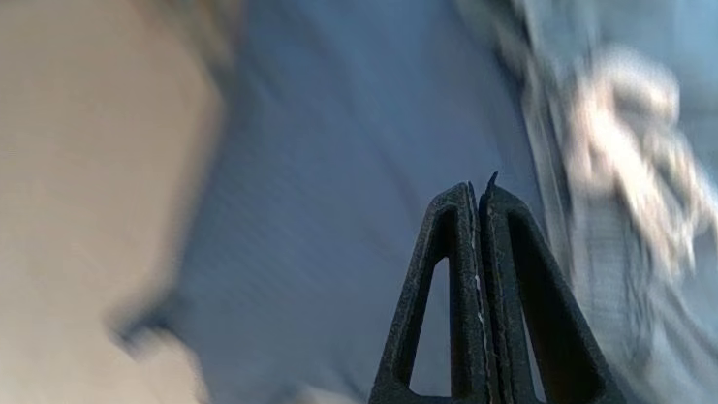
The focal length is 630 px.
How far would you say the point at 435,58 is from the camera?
0.410 meters

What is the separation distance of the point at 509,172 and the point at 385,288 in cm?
10.7

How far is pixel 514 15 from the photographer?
0.392m

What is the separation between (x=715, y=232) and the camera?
14.26 inches

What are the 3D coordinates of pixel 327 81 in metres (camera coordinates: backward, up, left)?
(-0.399, 0.074, 0.019)

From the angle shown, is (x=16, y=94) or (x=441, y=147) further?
(x=16, y=94)

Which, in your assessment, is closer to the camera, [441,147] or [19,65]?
[441,147]

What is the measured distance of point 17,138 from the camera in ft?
3.125

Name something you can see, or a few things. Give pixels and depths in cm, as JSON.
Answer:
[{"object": "waistband", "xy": [574, 238], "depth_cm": 37.6}]

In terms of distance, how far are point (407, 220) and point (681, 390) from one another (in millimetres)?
190

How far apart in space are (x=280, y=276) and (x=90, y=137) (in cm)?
75.2

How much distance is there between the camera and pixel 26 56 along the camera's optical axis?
96.5 cm

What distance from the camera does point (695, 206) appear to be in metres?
0.355

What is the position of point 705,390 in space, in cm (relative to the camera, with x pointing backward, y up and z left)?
(-35.2, -11.2, -20.5)

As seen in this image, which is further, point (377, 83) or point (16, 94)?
point (16, 94)

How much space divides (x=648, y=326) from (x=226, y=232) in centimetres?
25.3

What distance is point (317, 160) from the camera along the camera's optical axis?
0.389 meters

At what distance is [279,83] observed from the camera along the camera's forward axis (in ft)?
1.317
